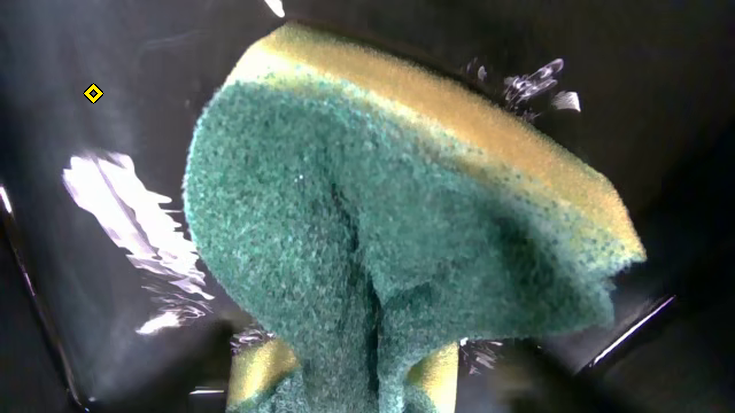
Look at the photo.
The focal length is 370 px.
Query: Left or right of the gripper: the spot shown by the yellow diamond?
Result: left
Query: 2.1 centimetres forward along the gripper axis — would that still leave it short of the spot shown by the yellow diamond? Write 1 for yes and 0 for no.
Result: 0
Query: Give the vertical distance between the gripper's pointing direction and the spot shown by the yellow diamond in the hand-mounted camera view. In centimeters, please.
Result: up 5.9
